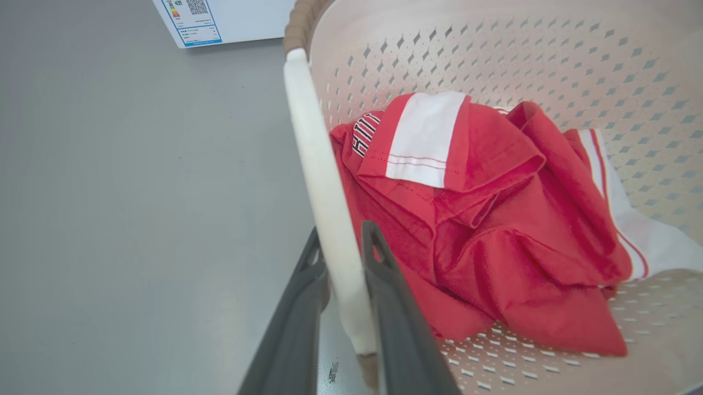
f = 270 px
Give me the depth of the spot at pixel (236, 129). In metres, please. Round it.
It's 0.27 metres away.
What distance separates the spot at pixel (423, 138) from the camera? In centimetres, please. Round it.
18 centimetres.
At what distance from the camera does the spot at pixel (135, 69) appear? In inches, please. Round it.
Somewhere near 11 inches.
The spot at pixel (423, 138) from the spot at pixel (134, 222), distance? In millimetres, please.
About 247 millimetres apart.
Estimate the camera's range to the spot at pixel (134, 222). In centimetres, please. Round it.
Close to 23 centimetres.
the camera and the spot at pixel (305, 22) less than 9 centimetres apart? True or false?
False.
